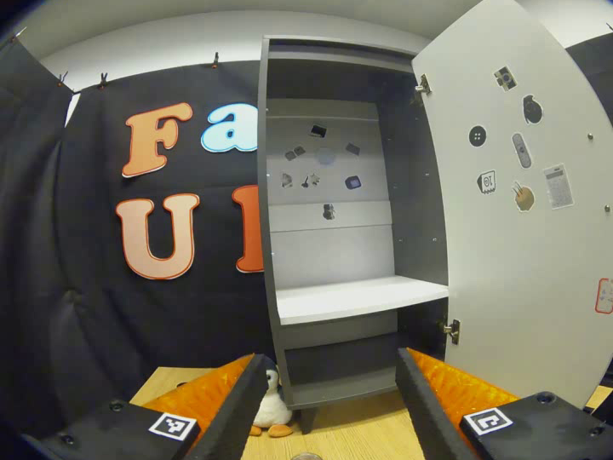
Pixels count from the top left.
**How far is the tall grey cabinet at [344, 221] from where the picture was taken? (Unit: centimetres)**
74.0 centimetres

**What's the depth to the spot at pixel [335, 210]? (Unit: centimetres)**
73.9 centimetres

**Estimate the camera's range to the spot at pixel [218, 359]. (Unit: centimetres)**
83.1 centimetres

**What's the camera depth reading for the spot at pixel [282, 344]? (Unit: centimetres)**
41.2 centimetres

